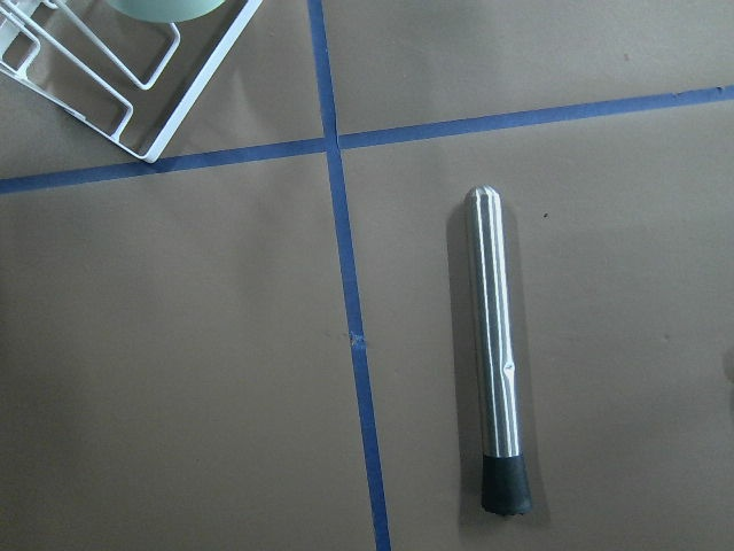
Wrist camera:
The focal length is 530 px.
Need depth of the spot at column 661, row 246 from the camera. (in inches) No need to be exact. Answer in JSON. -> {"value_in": 14}
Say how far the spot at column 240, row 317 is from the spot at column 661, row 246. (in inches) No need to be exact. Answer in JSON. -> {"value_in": 11}
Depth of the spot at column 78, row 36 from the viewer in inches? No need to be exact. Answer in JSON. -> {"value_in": 14}
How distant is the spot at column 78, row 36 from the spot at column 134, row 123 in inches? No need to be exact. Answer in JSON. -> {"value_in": 3}
